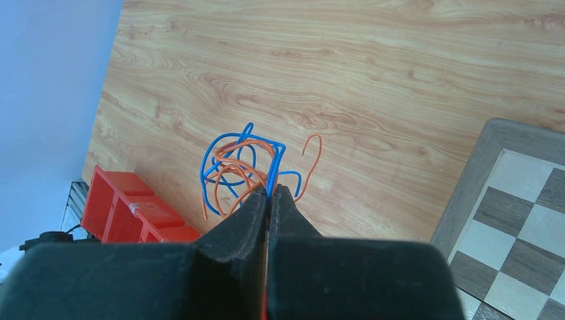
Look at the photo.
Prompt: In this picture, how far from the camera is the spot at (53, 302)?
Response: 1.2 in, roughly.

Prompt: I need to know: is the spot at (160, 141) over 10 in from the camera?
Response: yes

Prompt: please estimate depth for the spot at (356, 107)
Response: That's 13.3 in.

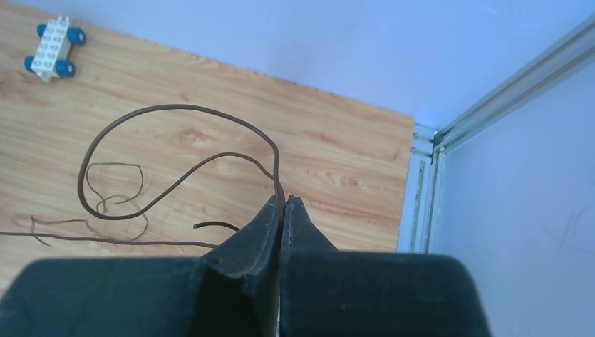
Prompt: In this picture, how far from the camera is the spot at (206, 187)?
Response: 18.6 in, roughly.

Prompt: I need to know: is the spot at (151, 38) over 50 in from the camera?
Response: no

Prompt: please estimate depth for the spot at (425, 164)
Response: That's 22.1 in.

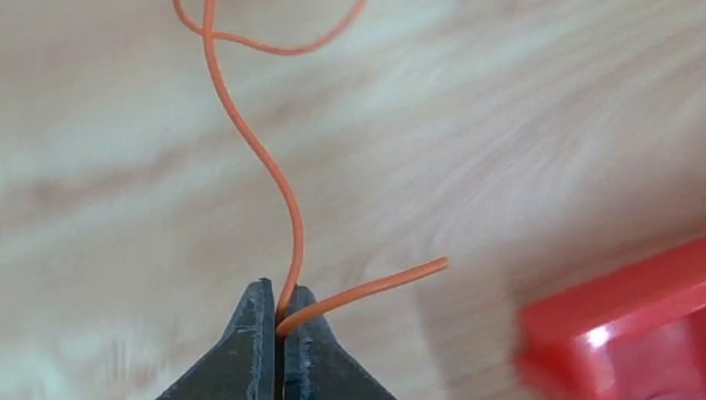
Prompt: In this picture, how far from the camera is the spot at (612, 45)?
Response: 12.7 in, roughly.

Prompt: I need to know: is the spot at (697, 113) over 10 in from the camera?
Response: yes

Prompt: please estimate depth for the spot at (643, 293)
Response: That's 10.3 in.

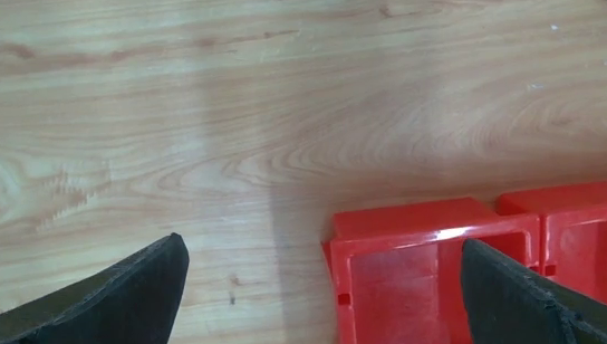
Prompt: In this picture, how far from the camera is the spot at (173, 141)?
Response: 12.5 in, roughly.

Prompt: I need to know: is the spot at (499, 193) over 30 in from the camera?
Response: no

Prompt: please estimate depth for the spot at (330, 135)
Response: That's 12.8 in.

